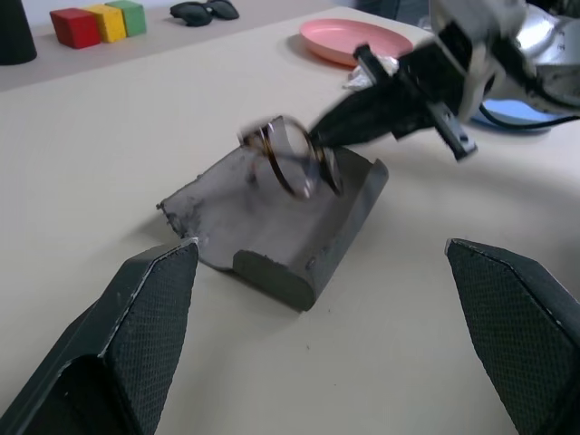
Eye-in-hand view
### Looking from the camera, how much further away is the surface at (373, 241) than the surface at (541, 288)? A rough figure will do.
Around 8 inches.

### Tell me the distance from the camera to the surface at (61, 22). A rough figure will do.
Around 19 inches.

### Compared with the surface at (391, 113), is the surface at (160, 324) closer to the camera?
Yep.

### distance from camera to the surface at (419, 75)? A rough figure will do.
Around 9 inches.

### Tell me the distance from the viewpoint to the surface at (265, 326). A rough figure will do.
Around 8 inches.

### Roughly how far is the surface at (419, 75) from the surface at (265, 326) in the actual scene? A rough figure will do.
Around 7 inches.

